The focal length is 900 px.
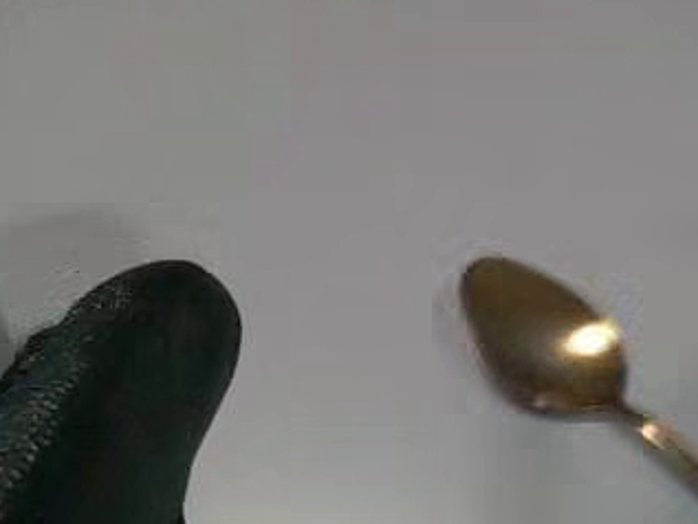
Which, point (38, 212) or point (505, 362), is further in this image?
point (38, 212)

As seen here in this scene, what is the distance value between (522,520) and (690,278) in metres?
0.110

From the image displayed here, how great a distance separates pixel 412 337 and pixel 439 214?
0.219 ft

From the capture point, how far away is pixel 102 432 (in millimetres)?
73

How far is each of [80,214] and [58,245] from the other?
0.020m

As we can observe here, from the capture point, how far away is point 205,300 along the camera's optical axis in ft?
0.322

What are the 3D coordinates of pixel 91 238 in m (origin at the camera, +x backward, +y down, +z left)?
(-0.374, -0.009, 0.102)

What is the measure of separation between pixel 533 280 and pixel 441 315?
0.038 metres

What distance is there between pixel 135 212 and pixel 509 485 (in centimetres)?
20.7

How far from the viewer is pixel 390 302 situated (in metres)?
0.312

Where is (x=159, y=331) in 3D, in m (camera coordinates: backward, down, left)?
(-0.087, 0.007, 0.017)

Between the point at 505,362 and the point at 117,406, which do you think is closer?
the point at 117,406

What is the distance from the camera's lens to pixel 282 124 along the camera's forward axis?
421 mm

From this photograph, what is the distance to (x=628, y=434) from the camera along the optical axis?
0.252 meters

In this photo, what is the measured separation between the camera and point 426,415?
0.273 metres

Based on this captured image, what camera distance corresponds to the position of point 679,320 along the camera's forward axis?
0.283 metres

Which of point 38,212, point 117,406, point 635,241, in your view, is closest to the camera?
point 117,406

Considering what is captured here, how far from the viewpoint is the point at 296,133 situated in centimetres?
41.2

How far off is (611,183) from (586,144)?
30 mm

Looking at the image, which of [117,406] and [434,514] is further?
[434,514]

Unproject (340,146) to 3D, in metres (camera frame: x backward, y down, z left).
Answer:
(-0.397, -0.050, 0.003)

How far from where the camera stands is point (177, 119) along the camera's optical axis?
44.1 centimetres

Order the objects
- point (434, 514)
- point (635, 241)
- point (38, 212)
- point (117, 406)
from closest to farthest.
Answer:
point (117, 406) → point (434, 514) → point (635, 241) → point (38, 212)
